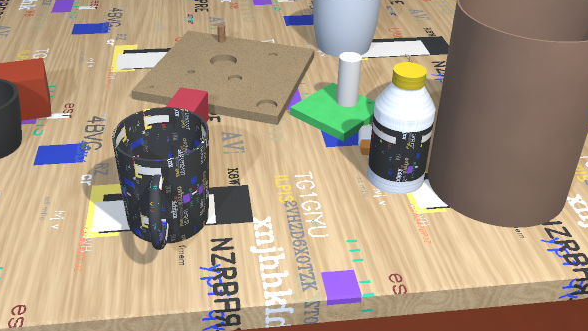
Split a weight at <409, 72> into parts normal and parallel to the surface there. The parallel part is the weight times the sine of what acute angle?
1°
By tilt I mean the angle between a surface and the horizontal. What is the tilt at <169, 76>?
0°
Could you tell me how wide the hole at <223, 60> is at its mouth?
0.034 meters
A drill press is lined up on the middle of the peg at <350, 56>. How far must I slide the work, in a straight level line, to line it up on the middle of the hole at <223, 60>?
0.175 meters
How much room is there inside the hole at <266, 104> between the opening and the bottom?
0.005 meters
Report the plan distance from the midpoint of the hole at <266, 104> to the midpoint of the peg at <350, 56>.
0.093 meters
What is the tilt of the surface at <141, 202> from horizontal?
88°
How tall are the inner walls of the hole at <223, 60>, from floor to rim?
0.009 meters
